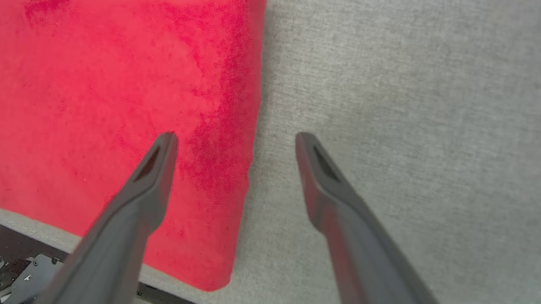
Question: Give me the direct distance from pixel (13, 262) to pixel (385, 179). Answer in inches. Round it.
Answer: Approximately 21 in

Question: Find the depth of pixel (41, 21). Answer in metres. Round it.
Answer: Approximately 0.14 m

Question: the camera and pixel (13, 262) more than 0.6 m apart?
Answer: No

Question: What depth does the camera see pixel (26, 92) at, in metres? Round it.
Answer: Approximately 0.15 m

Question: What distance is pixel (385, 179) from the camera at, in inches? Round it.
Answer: Approximately 6 in

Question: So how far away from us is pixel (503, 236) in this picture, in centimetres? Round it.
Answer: Approximately 16 cm

